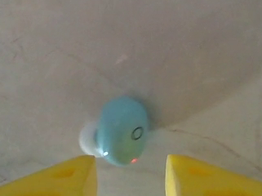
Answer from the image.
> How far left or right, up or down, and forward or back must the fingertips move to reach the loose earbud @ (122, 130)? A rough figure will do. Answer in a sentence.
Relative to the jaws and in their own frame, the loose earbud @ (122, 130) is 0 cm left, 1 cm up and 1 cm forward.
